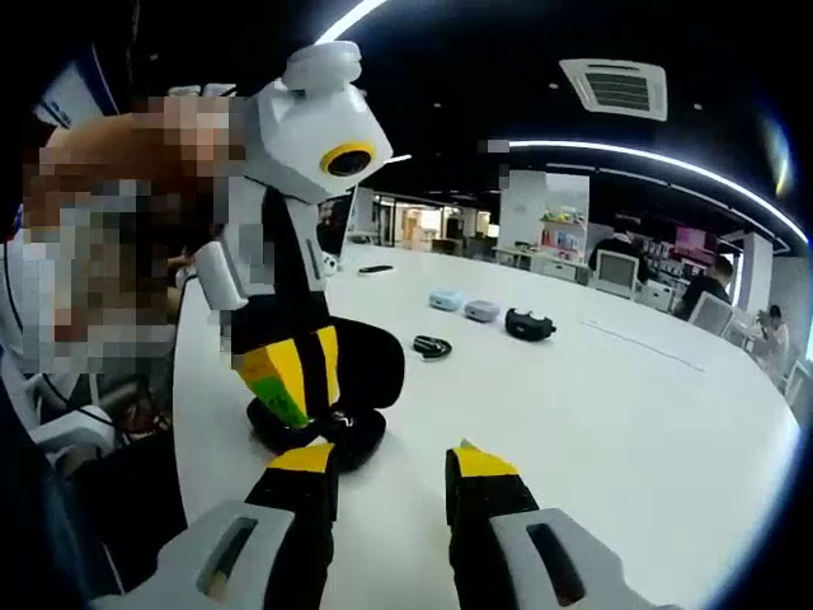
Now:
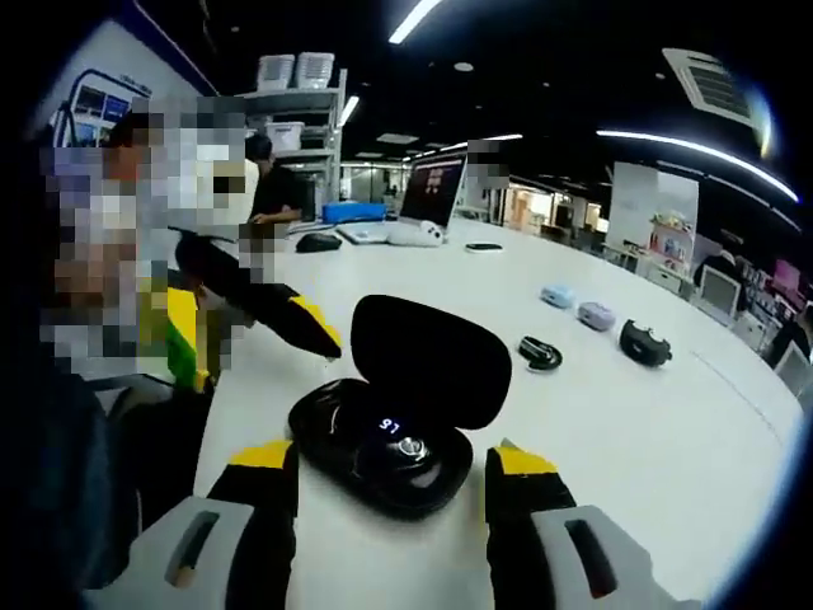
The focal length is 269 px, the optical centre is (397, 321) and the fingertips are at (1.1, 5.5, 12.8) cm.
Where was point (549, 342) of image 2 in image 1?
[438, 337]
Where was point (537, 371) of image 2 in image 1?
[430, 360]
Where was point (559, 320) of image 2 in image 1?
[447, 320]
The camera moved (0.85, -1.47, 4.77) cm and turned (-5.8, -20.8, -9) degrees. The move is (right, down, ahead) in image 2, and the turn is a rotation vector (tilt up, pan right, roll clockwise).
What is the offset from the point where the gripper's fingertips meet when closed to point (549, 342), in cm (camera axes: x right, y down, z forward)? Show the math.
Match in image 1: (438, 337)
Lens distortion: too large to triangulate
Depth by eye ≈ 23.5 cm
Right of the camera ≈ 15.1 cm
Down from the camera ≈ 2.1 cm
From the fingertips = (right, down, depth) - fingertips = (15.1, 2.1, 23.5) - (1.1, 5.5, 12.8) = (14.0, -3.4, 10.7) cm
Is that point where the fingertips would close? no
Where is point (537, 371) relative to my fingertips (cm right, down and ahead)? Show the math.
Match in image 1: (430, 360)
Lens distortion: too large to triangulate
Depth by eye ≈ 19.3 cm
Right of the camera ≈ 11.4 cm
Down from the camera ≈ 4.1 cm
From the fingertips = (right, down, depth) - fingertips = (11.4, 4.1, 19.3) - (1.1, 5.5, 12.8) = (10.3, -1.4, 6.5) cm
Is that point where the fingertips would close? no
